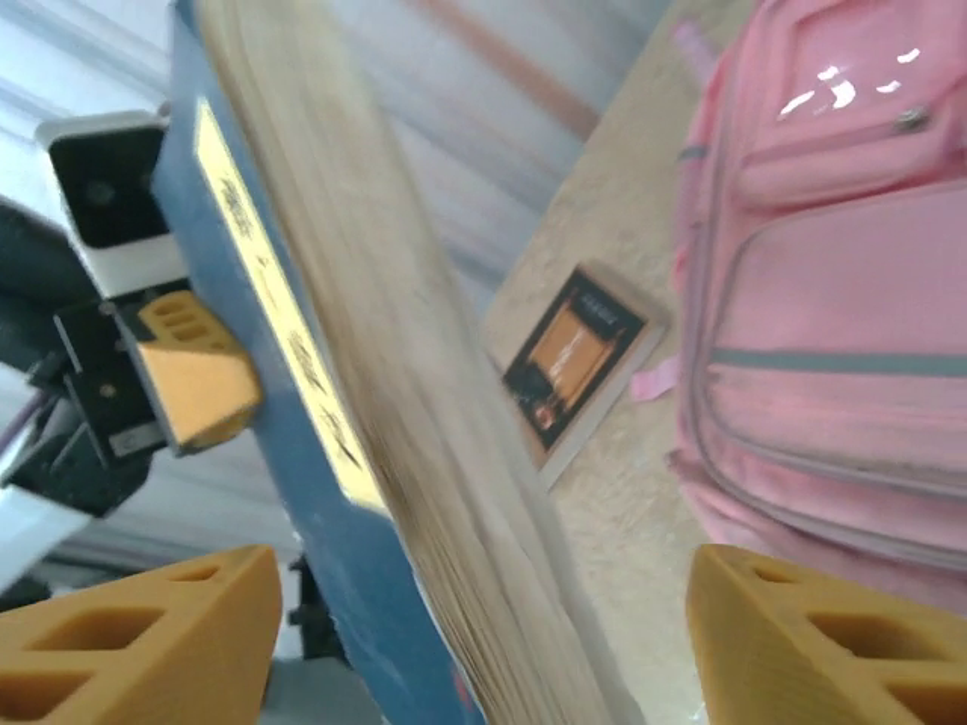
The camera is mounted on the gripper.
<question>If someone blew on the bag located at (x=821, y=456) from the side facing away from the middle of the photo, which way would it drift in the image, right or left?</question>
<answer>left</answer>
<question>Swinging the camera to the left, is the bag located at (x=821, y=456) lost from view later or earlier than the middle of the current shot?</question>
<answer>earlier</answer>
<question>Would a small leftward step of the gripper, as seen by the wrist camera, shrink its side-to-side gap to the book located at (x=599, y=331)?</question>
<answer>no</answer>
